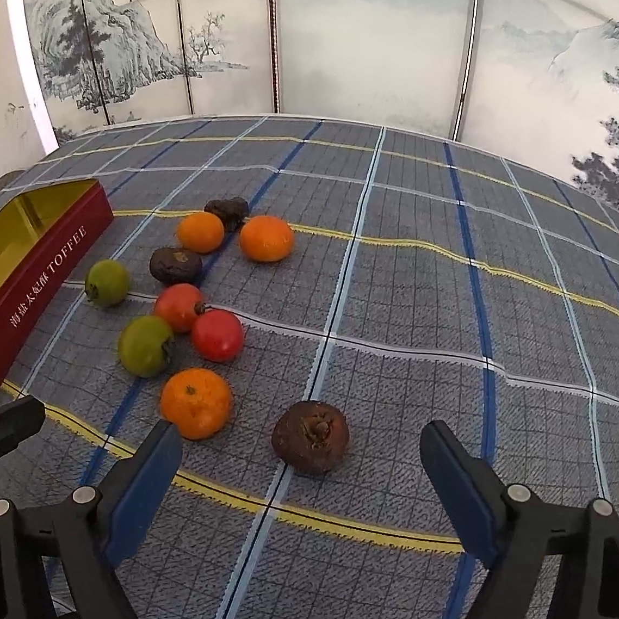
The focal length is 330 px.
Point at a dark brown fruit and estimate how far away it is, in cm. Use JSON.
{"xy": [310, 435], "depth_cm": 15.1}
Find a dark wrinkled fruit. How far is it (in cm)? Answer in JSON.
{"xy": [232, 210], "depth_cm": 26.3}
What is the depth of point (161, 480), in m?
0.087
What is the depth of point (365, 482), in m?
0.154
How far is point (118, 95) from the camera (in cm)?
101.6
